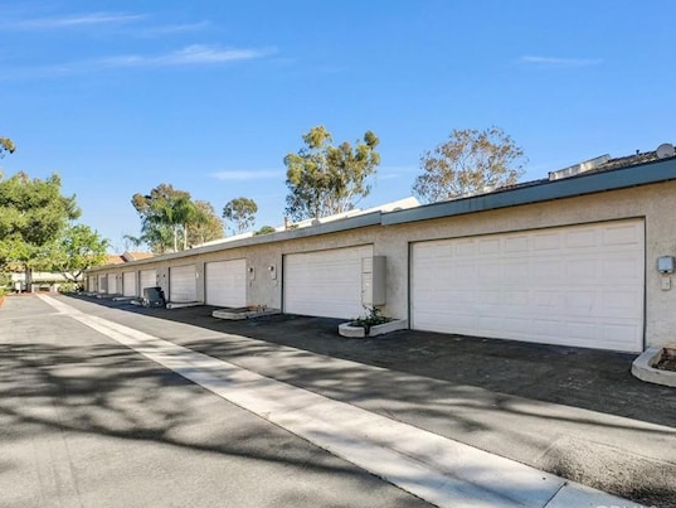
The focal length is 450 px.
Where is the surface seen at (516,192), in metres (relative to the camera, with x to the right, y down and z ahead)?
(3.19, -1.10, 7.90)

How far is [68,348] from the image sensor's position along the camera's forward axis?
30.9 ft

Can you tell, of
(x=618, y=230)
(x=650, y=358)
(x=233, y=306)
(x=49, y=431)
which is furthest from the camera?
(x=233, y=306)

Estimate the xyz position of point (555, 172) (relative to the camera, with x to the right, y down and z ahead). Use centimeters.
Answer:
(586, -220, 1189)

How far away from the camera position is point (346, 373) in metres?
6.46

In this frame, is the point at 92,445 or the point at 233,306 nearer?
the point at 92,445

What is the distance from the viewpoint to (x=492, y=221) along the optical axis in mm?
8665

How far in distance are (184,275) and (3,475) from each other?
20.7 meters

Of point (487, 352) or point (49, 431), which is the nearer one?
point (49, 431)

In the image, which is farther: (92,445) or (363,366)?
(363,366)

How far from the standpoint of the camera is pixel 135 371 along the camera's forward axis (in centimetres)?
696

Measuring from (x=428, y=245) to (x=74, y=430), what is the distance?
753cm

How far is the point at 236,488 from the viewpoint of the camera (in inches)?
123

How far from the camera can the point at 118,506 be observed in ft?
9.65

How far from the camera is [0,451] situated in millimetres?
3936

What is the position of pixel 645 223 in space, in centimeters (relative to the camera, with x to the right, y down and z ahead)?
(461, -45, 661)

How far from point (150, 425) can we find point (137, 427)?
0.12m

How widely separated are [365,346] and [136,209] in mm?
56467

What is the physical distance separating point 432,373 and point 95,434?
13.6ft

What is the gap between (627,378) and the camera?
5433 mm

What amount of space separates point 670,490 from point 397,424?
7.06ft

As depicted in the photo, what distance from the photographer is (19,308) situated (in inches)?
896

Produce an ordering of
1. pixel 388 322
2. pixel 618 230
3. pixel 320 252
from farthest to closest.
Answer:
pixel 320 252, pixel 388 322, pixel 618 230
